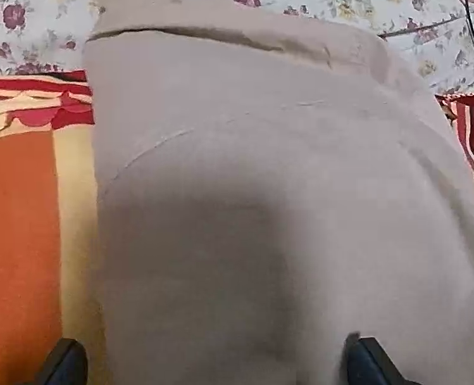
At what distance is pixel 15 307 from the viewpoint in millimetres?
149

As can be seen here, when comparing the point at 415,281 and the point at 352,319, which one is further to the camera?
the point at 415,281

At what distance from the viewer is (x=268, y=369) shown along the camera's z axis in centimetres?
10.5

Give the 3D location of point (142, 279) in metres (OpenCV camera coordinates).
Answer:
(-0.032, 0.029, 0.126)

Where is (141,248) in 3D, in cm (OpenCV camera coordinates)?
(-3.3, 1.9, 13.2)

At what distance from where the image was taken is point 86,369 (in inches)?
3.88

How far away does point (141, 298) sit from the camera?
122 millimetres

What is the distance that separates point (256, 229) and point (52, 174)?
146mm

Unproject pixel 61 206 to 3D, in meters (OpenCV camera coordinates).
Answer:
(-0.095, 0.006, 0.197)

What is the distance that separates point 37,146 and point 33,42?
0.333ft

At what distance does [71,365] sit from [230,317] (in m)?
0.050

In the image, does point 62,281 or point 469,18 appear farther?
point 469,18

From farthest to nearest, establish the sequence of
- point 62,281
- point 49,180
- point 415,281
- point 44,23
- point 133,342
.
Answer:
point 44,23, point 49,180, point 62,281, point 415,281, point 133,342

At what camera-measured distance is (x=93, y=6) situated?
0.270 m

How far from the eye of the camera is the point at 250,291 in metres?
0.119

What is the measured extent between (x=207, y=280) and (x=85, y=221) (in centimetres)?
10.0

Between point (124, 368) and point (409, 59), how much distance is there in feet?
1.366

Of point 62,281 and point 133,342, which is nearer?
point 133,342

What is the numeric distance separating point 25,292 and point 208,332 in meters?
0.098

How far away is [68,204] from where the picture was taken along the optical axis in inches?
7.83

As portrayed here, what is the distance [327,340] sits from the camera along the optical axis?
10.9 cm

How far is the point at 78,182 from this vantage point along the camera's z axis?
21.3cm

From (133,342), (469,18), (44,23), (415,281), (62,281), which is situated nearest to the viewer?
(133,342)
